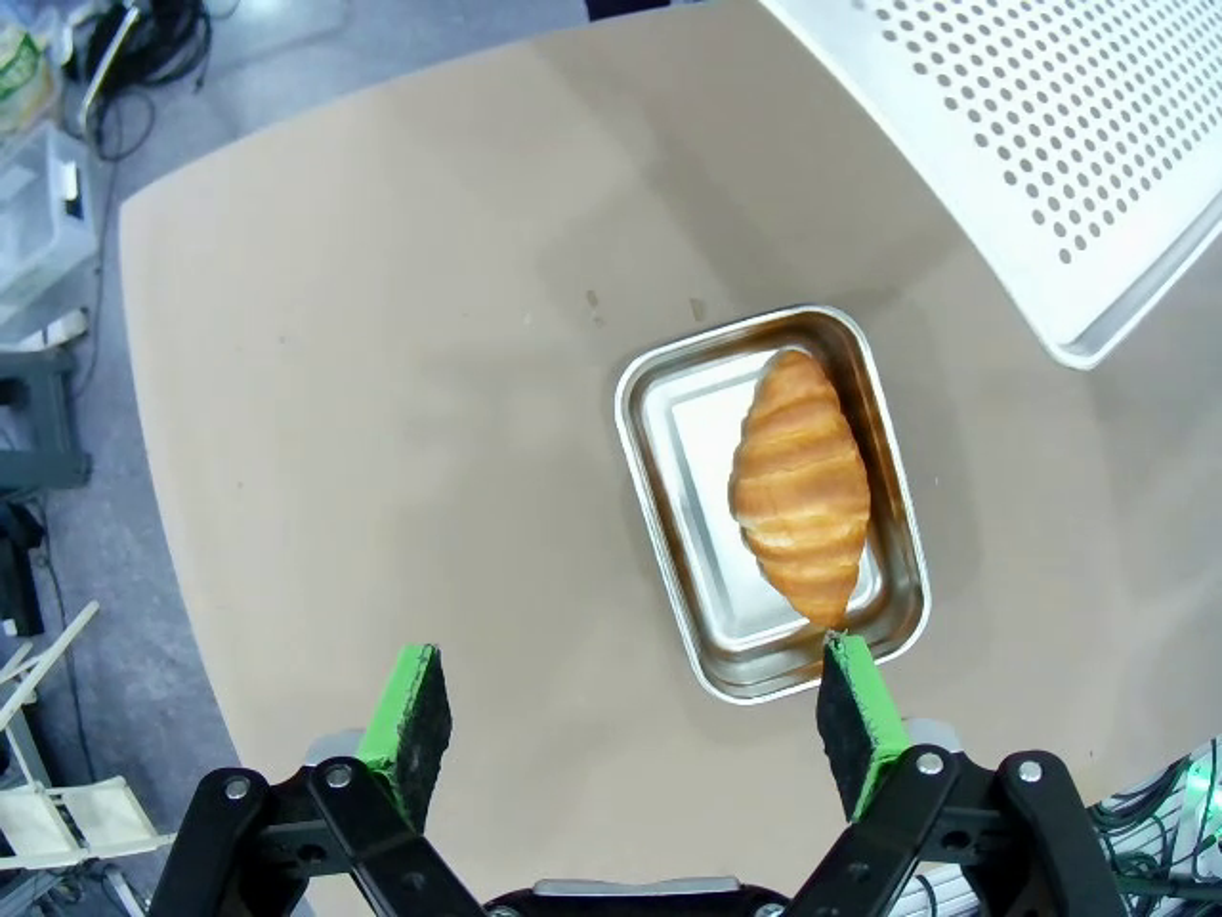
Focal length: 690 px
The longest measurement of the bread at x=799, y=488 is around 12.1 centimetres.
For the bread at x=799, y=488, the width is 7.1 centimetres.
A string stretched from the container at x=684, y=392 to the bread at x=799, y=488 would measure 8.2 centimetres.
